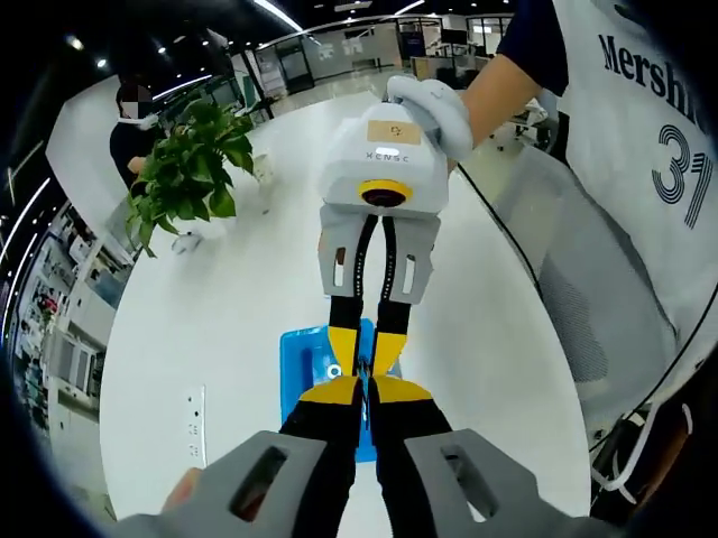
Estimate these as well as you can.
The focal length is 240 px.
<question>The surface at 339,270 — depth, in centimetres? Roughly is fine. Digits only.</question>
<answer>17</answer>
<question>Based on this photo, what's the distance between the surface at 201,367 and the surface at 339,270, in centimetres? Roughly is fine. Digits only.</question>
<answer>37</answer>
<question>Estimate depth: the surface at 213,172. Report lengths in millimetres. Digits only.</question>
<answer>382</answer>
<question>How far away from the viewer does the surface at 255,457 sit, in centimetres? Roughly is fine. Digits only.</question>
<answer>4</answer>
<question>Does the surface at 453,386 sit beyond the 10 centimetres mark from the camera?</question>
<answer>yes</answer>
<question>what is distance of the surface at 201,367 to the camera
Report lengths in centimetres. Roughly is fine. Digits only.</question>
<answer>33</answer>
